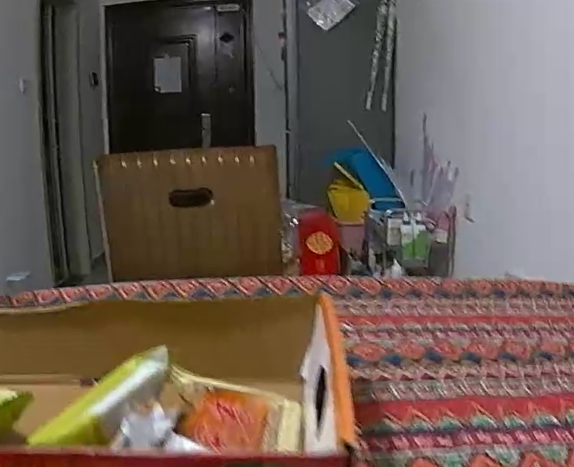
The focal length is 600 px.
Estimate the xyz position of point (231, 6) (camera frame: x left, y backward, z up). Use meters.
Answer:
(0.424, -4.702, 1.891)

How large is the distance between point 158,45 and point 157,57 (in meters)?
0.104

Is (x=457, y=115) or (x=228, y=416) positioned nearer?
(x=228, y=416)

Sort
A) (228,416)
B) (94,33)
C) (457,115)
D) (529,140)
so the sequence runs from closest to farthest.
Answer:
1. (228,416)
2. (529,140)
3. (457,115)
4. (94,33)

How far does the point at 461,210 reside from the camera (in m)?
2.048

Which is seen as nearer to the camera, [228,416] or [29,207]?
[228,416]

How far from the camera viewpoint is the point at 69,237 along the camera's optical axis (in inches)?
150.05

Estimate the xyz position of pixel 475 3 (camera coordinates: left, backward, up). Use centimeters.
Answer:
(-60.4, -182.8, 79.1)

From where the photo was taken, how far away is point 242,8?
471.1cm

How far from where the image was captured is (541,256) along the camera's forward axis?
1399 millimetres

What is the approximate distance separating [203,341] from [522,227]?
128.1 cm

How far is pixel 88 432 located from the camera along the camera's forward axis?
27.8cm

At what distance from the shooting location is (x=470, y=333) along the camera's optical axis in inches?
22.26

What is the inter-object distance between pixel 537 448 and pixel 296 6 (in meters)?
2.995

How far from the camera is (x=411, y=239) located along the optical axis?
2.001 m

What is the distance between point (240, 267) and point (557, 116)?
81.8 cm

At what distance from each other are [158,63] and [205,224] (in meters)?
3.870

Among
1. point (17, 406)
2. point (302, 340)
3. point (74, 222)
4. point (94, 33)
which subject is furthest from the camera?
point (94, 33)

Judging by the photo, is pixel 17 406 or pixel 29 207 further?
pixel 29 207

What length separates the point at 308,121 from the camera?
310.3 cm

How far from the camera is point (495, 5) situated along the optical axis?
1658mm

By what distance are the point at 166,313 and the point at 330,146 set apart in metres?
2.759

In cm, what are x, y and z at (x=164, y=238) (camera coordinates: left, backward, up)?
(25.2, -123.9, -0.5)
